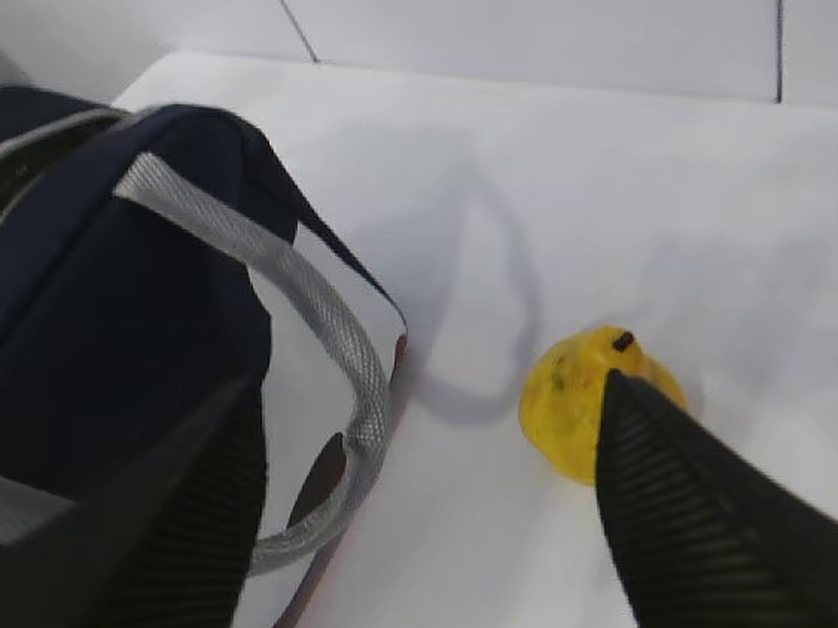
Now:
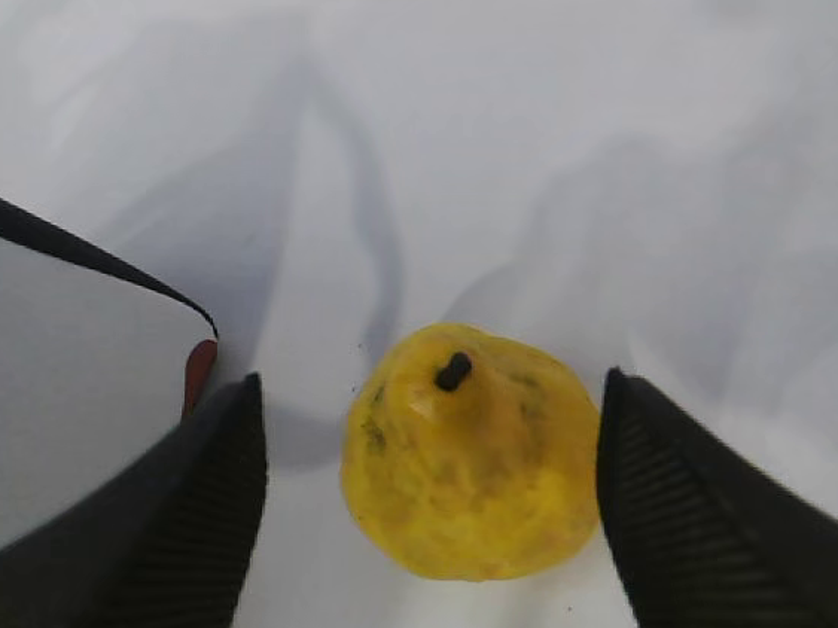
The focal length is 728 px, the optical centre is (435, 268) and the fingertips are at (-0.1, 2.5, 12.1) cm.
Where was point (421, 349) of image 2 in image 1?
[601, 330]
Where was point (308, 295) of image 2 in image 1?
[472, 318]
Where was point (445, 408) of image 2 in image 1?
[616, 361]
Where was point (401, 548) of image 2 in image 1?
[562, 450]
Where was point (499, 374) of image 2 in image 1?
[640, 353]
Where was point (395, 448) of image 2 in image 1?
[571, 389]
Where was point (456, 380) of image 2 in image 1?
[624, 346]
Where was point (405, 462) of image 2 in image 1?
[577, 396]
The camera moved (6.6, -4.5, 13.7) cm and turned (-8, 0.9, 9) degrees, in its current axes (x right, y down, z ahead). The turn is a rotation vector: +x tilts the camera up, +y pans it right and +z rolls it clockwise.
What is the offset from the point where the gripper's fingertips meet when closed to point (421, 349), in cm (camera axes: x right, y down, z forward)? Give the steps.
Match in image 1: (601, 330)
Lens distortion: small
With the camera's turn undone = (601, 330) rotated by (8, -0.9, -9) degrees = (589, 203)
Disparity in x = 589 - 421 = 168 px
Pixels from centre = 589 - 435 = 154 px
Depth = (focal length · move right - pixels from centre · move ahead) / disparity = (728 · 6.6 - 154 · 13.7) / 168 = (4804.8 - 2109.8) / 168 = 2695 / 168 = 16.0 cm
Right of the camera = (x - centre x) · depth / focal length = (421 - 435) · 16.0 / 728 = -0.3 cm
Down from the camera = (y - centre y) · depth / focal length = (349 - 268) · 16.0 / 728 = 1.8 cm
Offset = (right, down, depth) - fingertips = (-0.3, 1.8, 16.0) - (-0.1, 2.5, 12.1) = (-0.2, -0.7, 3.9) cm
Between the fingers? no
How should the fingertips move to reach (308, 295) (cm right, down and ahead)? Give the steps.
Match in image 1: (472, 318)
Lens distortion: small
With the camera's turn undone = (472, 318) rotated by (8, -0.9, -9) degrees = (460, 211)
Disparity in x = 460 - 308 = 152 px
Pixels from centre = 460 - 435 = 25 px
Depth = (focal length · move right - pixels from centre · move ahead) / disparity = (728 · 6.6 - 25 · 13.7) / 152 = (4804.8 - 342.5) / 152 = 4462.3 / 152 = 29.4 cm
Right of the camera = (x - centre x) · depth / focal length = (308 - 435) · 29.4 / 728 = -5.1 cm
Down from the camera = (y - centre y) · depth / focal length = (295 - 268) · 29.4 / 728 = 1.1 cm
Offset = (right, down, depth) - fingertips = (-5.1, 1.1, 29.4) - (-0.1, 2.5, 12.1) = (-5.0, -1.4, 17.3) cm
Between the fingers? no
